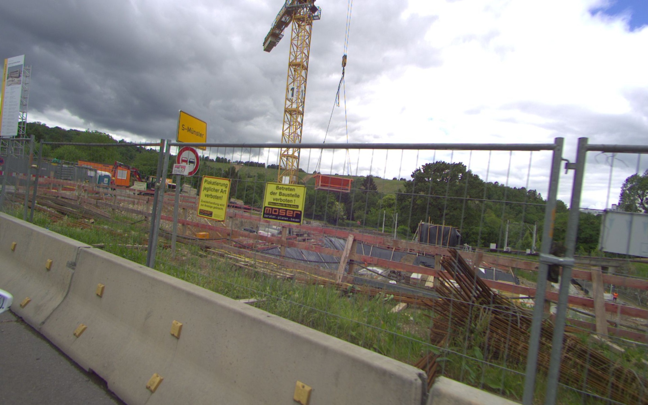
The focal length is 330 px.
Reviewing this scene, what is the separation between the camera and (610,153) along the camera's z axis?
171 centimetres

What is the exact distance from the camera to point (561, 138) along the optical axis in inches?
67.6

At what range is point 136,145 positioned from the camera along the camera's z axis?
12.3 ft

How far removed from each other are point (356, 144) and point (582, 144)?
1282 mm

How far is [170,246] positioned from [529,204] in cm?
868

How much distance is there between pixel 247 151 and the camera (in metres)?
2.94

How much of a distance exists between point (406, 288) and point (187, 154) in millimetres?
35204

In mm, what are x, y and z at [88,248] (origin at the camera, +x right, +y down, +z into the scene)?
(-4229, 633, 5955)

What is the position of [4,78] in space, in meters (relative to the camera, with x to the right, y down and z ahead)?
(-23.39, -9.36, 24.31)

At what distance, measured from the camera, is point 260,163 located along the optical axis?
9.43 ft

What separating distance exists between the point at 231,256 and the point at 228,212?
629 centimetres

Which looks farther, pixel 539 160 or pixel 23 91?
pixel 23 91

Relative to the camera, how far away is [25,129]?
23716mm

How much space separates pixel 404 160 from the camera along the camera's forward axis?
2.23m

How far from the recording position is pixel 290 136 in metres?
38.5

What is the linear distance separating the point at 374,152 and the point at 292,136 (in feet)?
122

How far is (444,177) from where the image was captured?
78259 mm

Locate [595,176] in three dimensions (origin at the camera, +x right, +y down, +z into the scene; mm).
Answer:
(1327, -168, 1634)

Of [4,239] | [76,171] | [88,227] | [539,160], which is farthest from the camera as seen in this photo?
[76,171]

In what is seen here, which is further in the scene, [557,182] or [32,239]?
[32,239]

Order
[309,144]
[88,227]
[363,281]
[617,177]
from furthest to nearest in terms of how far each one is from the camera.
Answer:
[363,281] > [88,227] > [309,144] > [617,177]

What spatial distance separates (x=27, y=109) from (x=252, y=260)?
2644 cm

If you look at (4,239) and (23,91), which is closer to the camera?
(4,239)
